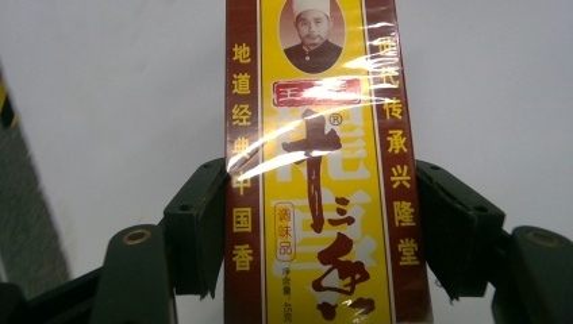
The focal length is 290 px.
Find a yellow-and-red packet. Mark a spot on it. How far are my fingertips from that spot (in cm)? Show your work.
Where the fingertips would meet: pixel (311, 181), depth ≈ 11.4 cm
Yellow-and-red packet: pixel (325, 265), depth ≈ 7.6 cm
Ahead = object depth - fingertip depth = 7.6 - 11.4 = -3.8 cm
Right of the fingertips ≈ 0.0 cm
Down from the fingertips ≈ 1.9 cm
Straight-line distance = √(ahead² + right² + down²) = √((-3.8)² + 0.0² + 1.9²) = 4.2 cm
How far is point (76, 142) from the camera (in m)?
0.178
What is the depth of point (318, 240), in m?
0.078
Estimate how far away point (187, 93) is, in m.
0.180
